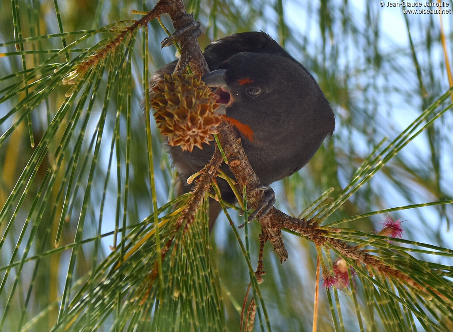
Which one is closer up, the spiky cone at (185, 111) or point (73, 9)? The spiky cone at (185, 111)
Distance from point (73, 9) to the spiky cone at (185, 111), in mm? About 104 millimetres
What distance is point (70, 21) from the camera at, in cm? About 24.9 centimetres
